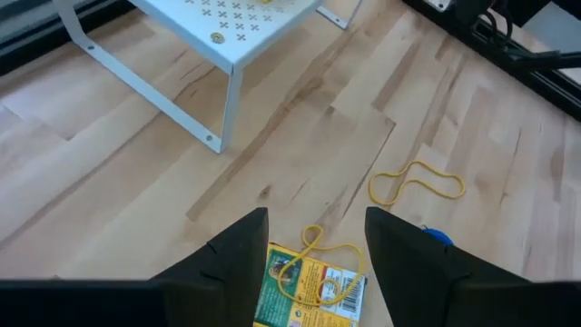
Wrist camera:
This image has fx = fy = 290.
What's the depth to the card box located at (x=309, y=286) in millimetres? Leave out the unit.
269
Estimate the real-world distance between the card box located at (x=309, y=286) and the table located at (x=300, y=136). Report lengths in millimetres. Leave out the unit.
169
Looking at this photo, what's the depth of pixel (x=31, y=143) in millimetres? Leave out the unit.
269
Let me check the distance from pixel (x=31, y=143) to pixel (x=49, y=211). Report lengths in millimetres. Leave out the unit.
71
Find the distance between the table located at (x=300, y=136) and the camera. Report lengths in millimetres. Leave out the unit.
354
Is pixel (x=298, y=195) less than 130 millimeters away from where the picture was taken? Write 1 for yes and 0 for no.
0
